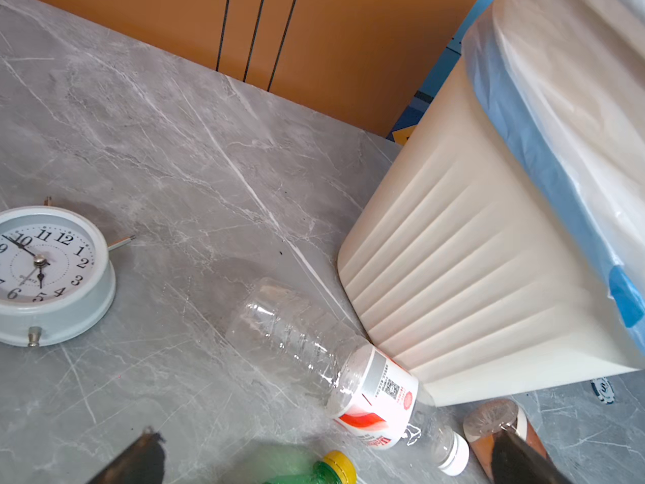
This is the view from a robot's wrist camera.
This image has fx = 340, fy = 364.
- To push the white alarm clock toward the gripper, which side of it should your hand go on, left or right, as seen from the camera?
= left
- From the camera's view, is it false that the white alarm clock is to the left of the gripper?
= no
